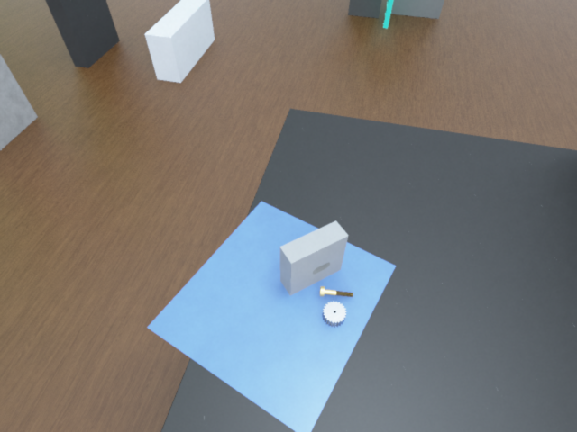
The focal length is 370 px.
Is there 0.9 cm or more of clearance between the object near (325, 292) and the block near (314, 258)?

Yes

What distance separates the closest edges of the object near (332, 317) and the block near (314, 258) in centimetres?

6.4

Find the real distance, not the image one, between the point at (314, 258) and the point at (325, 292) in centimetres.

10.2

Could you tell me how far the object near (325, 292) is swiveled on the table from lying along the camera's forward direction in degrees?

84

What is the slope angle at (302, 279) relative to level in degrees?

90

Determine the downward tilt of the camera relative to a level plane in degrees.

50

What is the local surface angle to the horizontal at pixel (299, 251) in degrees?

0

